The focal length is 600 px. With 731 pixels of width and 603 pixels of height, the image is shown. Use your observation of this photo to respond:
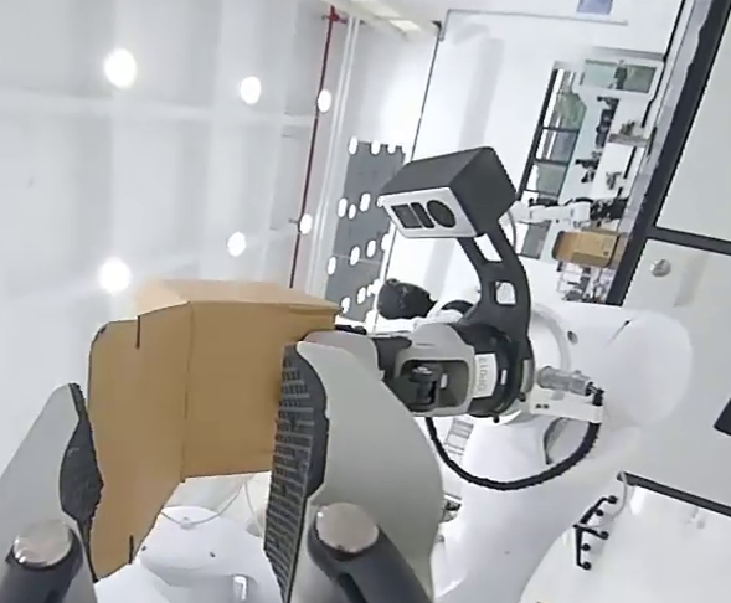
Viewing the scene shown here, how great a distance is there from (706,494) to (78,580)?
1.118 meters

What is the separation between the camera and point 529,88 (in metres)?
6.829

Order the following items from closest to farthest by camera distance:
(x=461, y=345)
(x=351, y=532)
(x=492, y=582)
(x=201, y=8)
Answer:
(x=351, y=532), (x=461, y=345), (x=492, y=582), (x=201, y=8)

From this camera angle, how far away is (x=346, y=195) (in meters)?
7.475

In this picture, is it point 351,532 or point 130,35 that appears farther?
point 130,35

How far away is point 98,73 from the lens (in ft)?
14.763

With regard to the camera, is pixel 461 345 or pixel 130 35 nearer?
pixel 461 345

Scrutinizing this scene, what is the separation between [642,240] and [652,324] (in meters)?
0.589

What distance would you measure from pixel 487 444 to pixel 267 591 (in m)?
0.299

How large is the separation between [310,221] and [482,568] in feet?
23.102

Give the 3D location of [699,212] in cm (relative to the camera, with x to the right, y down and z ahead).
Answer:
(43.9, -11.2, 91.5)

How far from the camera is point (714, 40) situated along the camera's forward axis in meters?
0.864

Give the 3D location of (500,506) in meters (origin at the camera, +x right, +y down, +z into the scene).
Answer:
(0.105, 0.164, 0.481)

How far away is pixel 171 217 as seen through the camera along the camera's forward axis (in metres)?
5.281

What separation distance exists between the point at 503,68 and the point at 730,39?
6.446m

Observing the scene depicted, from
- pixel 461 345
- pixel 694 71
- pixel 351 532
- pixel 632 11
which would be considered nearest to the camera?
pixel 351 532

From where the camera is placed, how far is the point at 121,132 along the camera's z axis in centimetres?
469.0

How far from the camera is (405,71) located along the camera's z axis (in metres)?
7.300

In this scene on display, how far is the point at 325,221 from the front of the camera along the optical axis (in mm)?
7426

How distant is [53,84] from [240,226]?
92.13 inches

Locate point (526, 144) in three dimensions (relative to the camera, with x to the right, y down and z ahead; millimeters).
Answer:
(1585, -1555, 6865)

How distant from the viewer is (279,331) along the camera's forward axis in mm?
272
